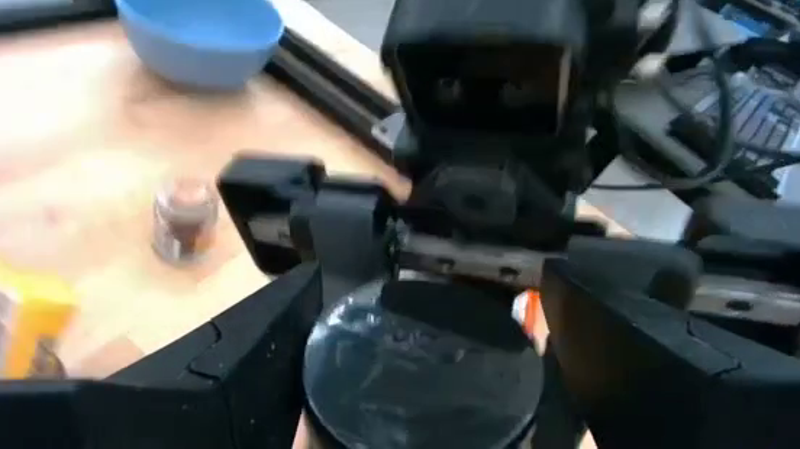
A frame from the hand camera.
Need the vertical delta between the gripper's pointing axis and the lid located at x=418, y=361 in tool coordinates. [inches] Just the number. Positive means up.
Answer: -0.1
